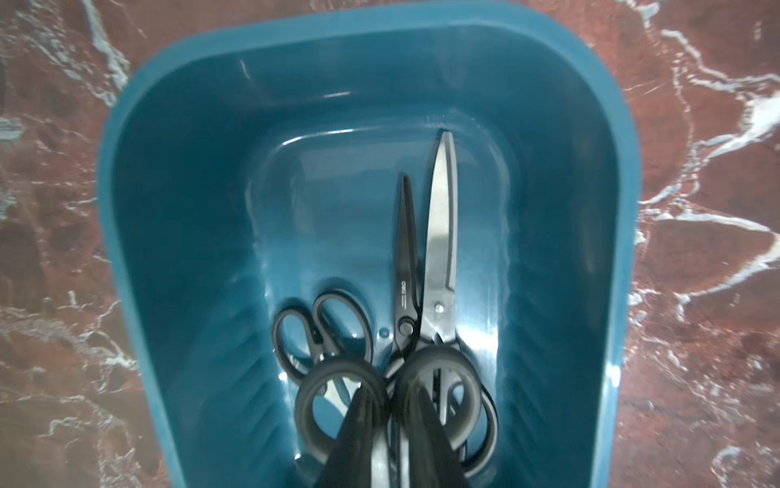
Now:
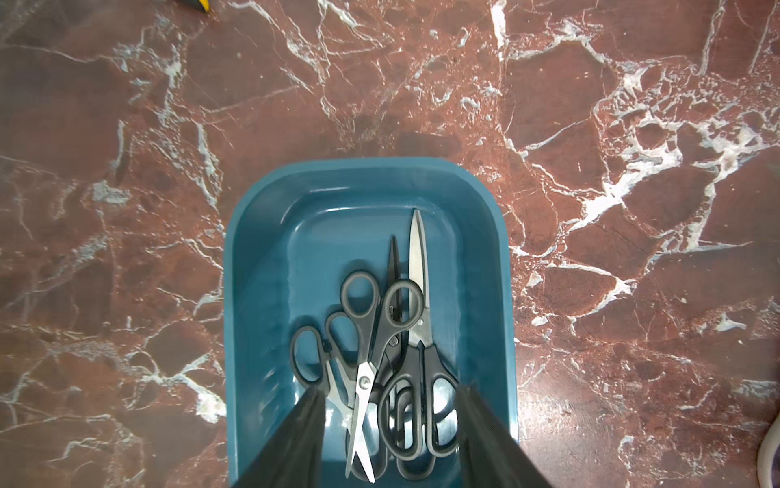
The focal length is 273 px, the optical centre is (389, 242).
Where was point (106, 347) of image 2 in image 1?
[56, 326]
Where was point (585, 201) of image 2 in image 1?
[753, 101]
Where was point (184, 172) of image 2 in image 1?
[84, 85]
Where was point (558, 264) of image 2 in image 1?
[677, 214]
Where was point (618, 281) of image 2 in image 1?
[778, 240]
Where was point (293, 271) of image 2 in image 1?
[261, 234]
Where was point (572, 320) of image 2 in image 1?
[682, 299]
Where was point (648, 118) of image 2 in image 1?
out of view
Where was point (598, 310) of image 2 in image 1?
[730, 285]
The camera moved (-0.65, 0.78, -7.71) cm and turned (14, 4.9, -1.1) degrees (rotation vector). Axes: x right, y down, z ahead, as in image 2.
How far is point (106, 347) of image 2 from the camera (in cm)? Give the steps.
In image 1: (56, 326)
Lens distortion: small
With the camera's turn undone = (56, 326) rotated by (-14, -4.9, 1.1) degrees = (-61, 416)
Shift in x = -61 − 106 = -167 px
Pixels from centre = -61 − 389 = -450 px
Depth = (focal length × move right − pixels from centre × move ahead) ÷ shift = (273 × (-0.65) − (-450) × (-7.71)) ÷ (-167) = (-177.45 − 3469.5) ÷ (-167) = -3646.95 ÷ (-167) = 21.8 cm
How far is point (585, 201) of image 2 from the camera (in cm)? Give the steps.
In image 1: (753, 101)
Lens distortion: small, but non-square pixels can throw off triangulation
Depth by eye ≈ 22.6 cm
